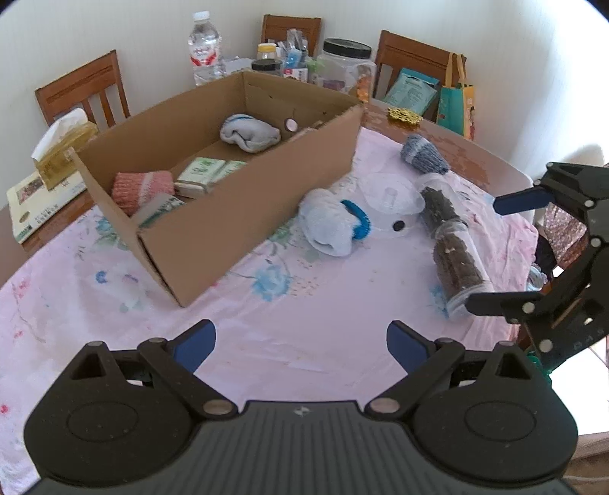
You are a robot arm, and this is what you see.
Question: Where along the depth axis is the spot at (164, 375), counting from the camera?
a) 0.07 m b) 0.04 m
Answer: a

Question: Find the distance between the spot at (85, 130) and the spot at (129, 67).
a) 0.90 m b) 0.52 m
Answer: a

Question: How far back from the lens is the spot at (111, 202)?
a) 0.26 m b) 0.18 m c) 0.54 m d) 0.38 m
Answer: b

